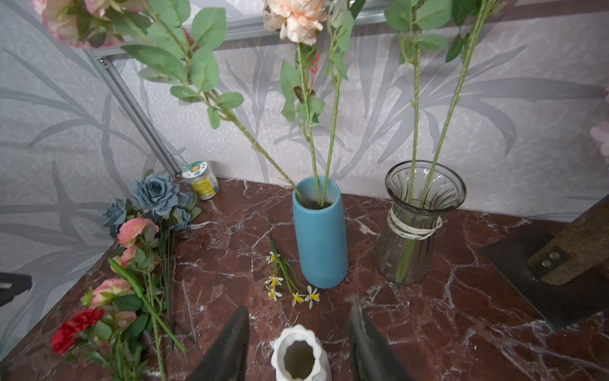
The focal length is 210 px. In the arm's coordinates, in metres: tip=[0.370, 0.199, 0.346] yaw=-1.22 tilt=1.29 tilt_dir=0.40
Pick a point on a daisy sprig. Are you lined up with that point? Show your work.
Daisy sprig: pixel (289, 284)
Spot straight below the gripper: below the picture
Offset right in the picture ≈ -0.079 m
Offset up in the picture ≈ 0.175 m
Picture right, in the arm's axes = (cos(yaw), sin(yaw)) = (cos(-1.22), sin(-1.22)) = (0.344, -0.939)
Picture up, in the arm's axes = (-sin(yaw), cos(yaw)) = (0.939, 0.344)
Move = offset right × picture right + offset up × picture up = -0.079 × (0.344, -0.939) + 0.175 × (0.939, 0.344) = (0.137, 0.134) m
Goal = tip + move = (0.370, 0.199) + (0.137, 0.134) = (0.507, 0.333) m
Length of the move = √(0.137² + 0.134²) = 0.192 m
Lined up (within 0.02 m)? 0.192 ≥ 0.02, so no
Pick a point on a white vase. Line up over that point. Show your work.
White vase: pixel (298, 355)
Spot straight below the gripper: below the picture
Offset right in the picture ≈ -0.033 m
Offset up in the picture ≈ 0.026 m
Picture right, in the arm's axes = (cos(yaw), sin(yaw)) = (cos(-1.22), sin(-1.22)) = (0.344, -0.939)
Picture up, in the arm's axes = (-sin(yaw), cos(yaw)) = (0.939, 0.344)
Move = offset right × picture right + offset up × picture up = -0.033 × (0.344, -0.939) + 0.026 × (0.939, 0.344) = (0.013, 0.040) m
Goal = tip + move = (0.370, 0.199) + (0.013, 0.040) = (0.383, 0.239) m
Length of the move = √(0.013² + 0.040²) = 0.042 m
Lined up already (within 0.02 m)? 0.042 ≥ 0.02, so no
